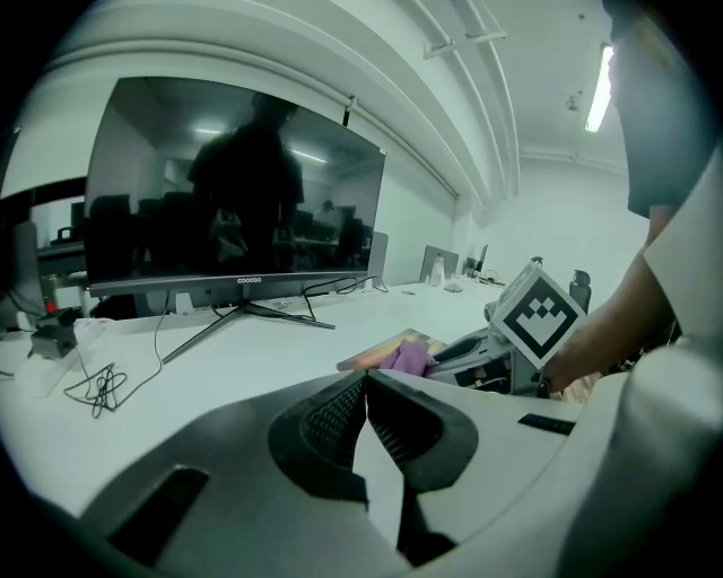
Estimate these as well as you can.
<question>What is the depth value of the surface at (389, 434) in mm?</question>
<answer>80</answer>
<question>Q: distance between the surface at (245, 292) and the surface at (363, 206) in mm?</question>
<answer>351</answer>
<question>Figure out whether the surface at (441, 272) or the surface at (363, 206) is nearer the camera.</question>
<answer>surface at (363, 206)</answer>
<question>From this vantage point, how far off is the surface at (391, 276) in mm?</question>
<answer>1317</answer>
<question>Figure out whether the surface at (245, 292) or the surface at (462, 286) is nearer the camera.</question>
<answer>surface at (245, 292)</answer>
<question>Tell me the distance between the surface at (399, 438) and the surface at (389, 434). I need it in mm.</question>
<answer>9</answer>
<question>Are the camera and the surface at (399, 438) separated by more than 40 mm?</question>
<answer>Yes.</answer>
